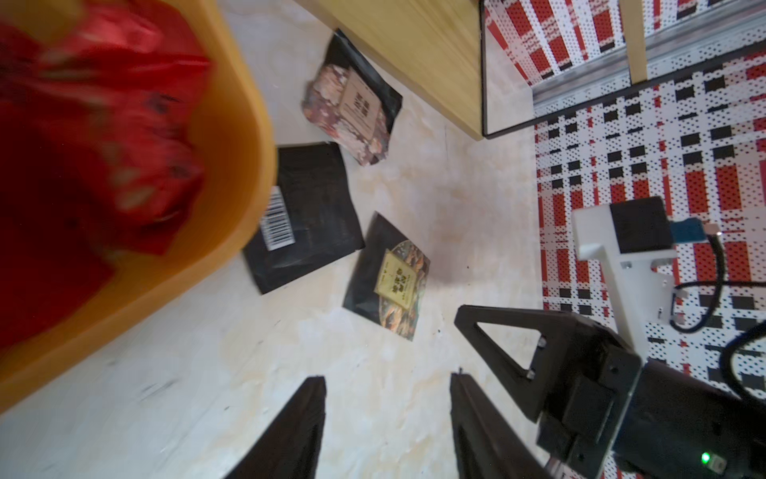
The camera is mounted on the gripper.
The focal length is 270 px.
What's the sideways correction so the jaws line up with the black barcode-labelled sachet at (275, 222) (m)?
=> 0.070m to the left
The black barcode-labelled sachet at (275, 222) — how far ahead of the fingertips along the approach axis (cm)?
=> 9.2cm
